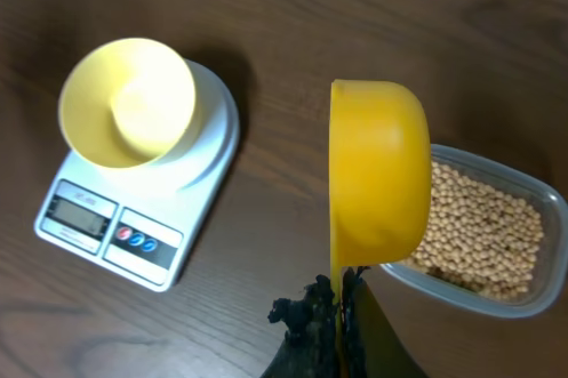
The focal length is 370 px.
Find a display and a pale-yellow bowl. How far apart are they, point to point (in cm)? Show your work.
Display: pixel (70, 212), depth ≈ 36.2 cm
Pale-yellow bowl: pixel (128, 110), depth ≈ 35.9 cm
Gap across the image ≈ 11.7 cm
Depth gap = 36.2 - 35.9 = 0.3 cm
Straight-line distance = sqrt(gap across the image^2 + depth gap^2) = sqrt(11.7^2 + 0.3^2) = 11.7 cm
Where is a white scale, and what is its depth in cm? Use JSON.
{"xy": [120, 217], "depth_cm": 35.9}
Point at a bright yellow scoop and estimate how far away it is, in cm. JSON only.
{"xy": [380, 168], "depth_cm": 9.5}
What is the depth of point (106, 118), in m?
0.350
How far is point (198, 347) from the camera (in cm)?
35.4
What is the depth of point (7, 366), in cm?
35.4
